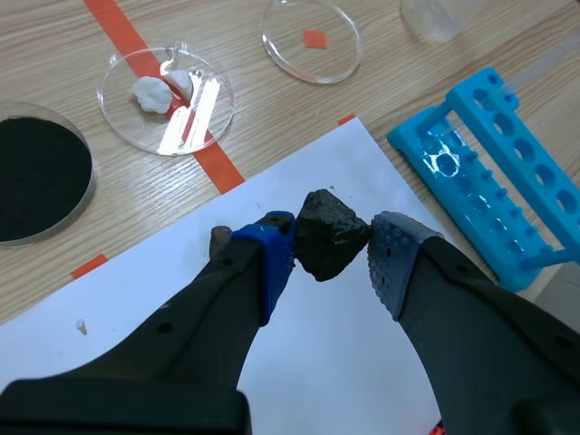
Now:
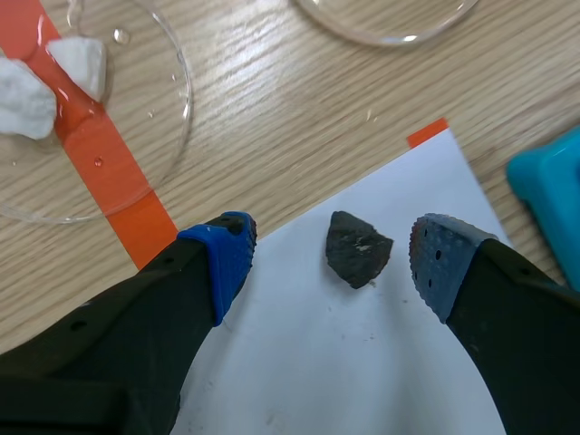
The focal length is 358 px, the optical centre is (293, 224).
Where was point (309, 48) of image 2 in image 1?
[285, 83]
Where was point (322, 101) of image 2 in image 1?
[295, 105]
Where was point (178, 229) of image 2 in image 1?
[231, 159]
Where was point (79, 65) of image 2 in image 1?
[184, 80]
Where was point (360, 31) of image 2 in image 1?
[308, 76]
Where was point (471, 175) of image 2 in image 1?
[372, 139]
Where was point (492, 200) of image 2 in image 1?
[383, 150]
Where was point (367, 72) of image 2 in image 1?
[314, 94]
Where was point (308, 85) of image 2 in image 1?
[287, 98]
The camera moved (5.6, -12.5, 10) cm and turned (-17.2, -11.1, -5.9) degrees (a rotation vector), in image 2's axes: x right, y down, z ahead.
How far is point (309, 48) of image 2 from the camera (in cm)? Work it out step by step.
Same point in image 1: (285, 83)
Lens distortion: small
Corrected for the turn = (285, 83) rotated by (17.2, 11.1, 5.9) degrees = (385, -64)
Shift in y = -64 − 48 = -112 px
Pixels from centre = -64 − 224 = -288 px
Depth = (focal length × move down − pixels from centre × move ahead) ÷ shift = (358 × (-12.5) − (-288) × 10) ÷ (-112) = (-4475 − (-2880)) ÷ (-112) = -1595 ÷ (-112) = 14.2 cm
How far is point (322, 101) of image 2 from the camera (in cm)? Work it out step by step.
Same point in image 1: (295, 105)
Lens distortion: small
Corrected for the turn = (295, 105) rotated by (17.2, 11.1, 5.9) degrees = (393, -33)
Shift in y = -33 − 101 = -134 px
Pixels from centre = -33 − 224 = -257 px
Depth = (focal length × move down − pixels from centre × move ahead) ÷ shift = (358 × (-12.5) − (-257) × 10) ÷ (-134) = (-4475 − (-2570)) ÷ (-134) = -1905 ÷ (-134) = 14.2 cm
